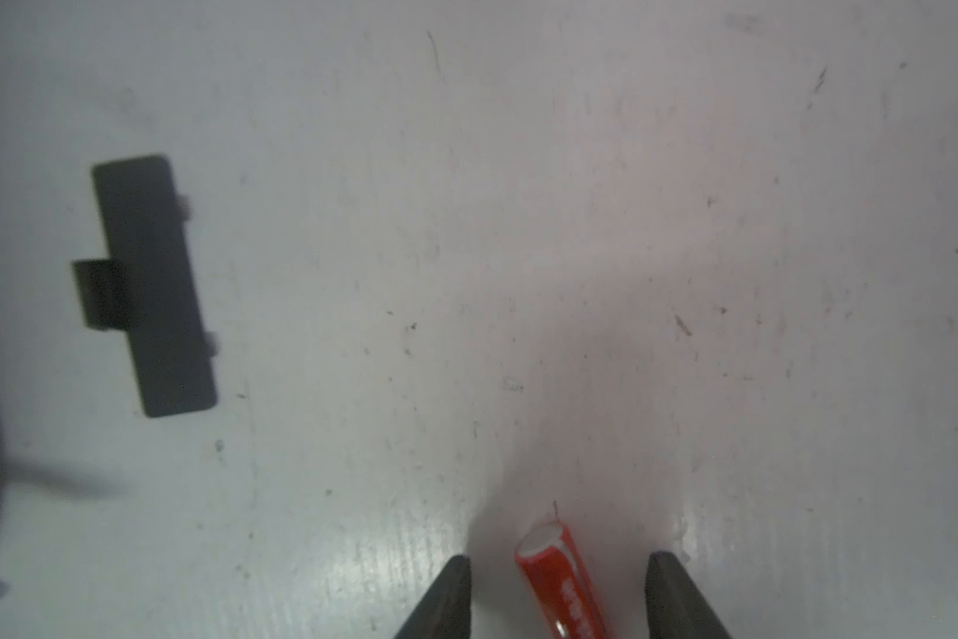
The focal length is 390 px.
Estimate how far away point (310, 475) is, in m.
0.096
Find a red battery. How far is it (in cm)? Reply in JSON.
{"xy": [568, 596], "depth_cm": 8.6}
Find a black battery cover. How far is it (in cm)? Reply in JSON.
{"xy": [148, 287], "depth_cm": 9.2}
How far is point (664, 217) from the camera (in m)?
0.091
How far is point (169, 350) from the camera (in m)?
0.093
